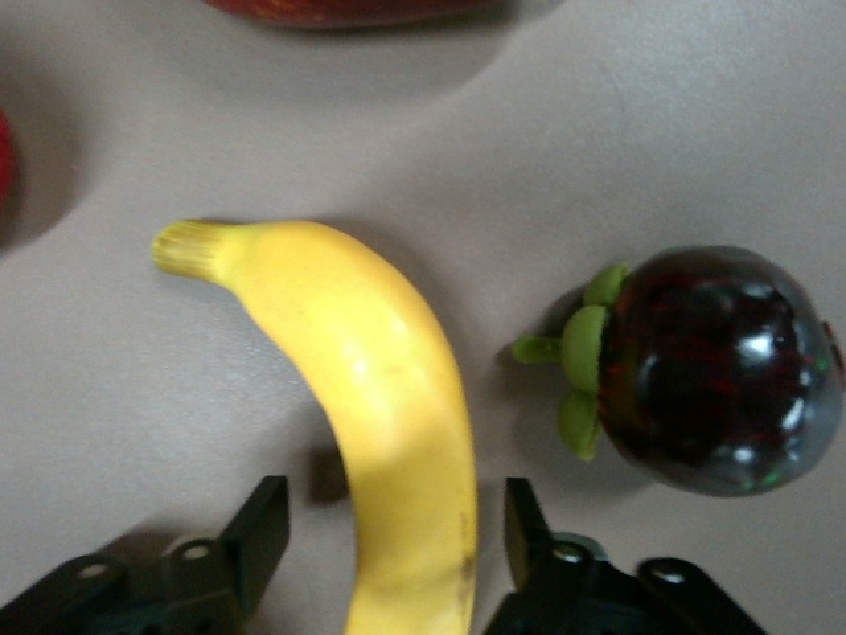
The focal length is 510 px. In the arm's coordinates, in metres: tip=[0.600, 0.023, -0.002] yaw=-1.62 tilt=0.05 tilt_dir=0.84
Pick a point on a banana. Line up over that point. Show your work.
Banana: pixel (370, 371)
Spot straight below the gripper: (395, 517)
Error right in the image ≈ -0.001 m
Error up in the image ≈ 0.053 m
Image right, in the arm's axes = (cos(yaw), sin(yaw)) = (cos(-1.62), sin(-1.62)) = (-0.049, -0.999)
Image up, in the arm's axes = (-sin(yaw), cos(yaw)) = (0.999, -0.049)
Move = error right × image right + error up × image up = -0.001 × (-0.049, -0.999) + 0.053 × (0.999, -0.049) = (0.053, -0.002) m
New position = tip + move = (0.600, 0.023) + (0.053, -0.002) = (0.653, 0.021) m
Distance to move = √(0.053² + (-0.002)²) = 0.053 m
Lined up before moving (within 0.02 m)? 0.053 ≥ 0.02, so no
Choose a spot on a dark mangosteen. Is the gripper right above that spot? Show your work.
Dark mangosteen: pixel (714, 371)
Spot straight below the gripper: (395, 517)
Error right in the image ≈ 0.074 m
Error up in the image ≈ 0.054 m
Image right, in the arm's axes = (cos(yaw), sin(yaw)) = (cos(-1.62), sin(-1.62)) = (-0.049, -0.999)
Image up, in the arm's axes = (-sin(yaw), cos(yaw)) = (0.999, -0.049)
Move = error right × image right + error up × image up = 0.074 × (-0.049, -0.999) + 0.054 × (0.999, -0.049) = (0.050, -0.077) m
New position = tip + move = (0.600, 0.023) + (0.050, -0.077) = (0.650, -0.054) m
Distance to move = √(0.050² + (-0.077)²) = 0.092 m
Lined up (within 0.02 m)? 0.092 ≥ 0.02, so no
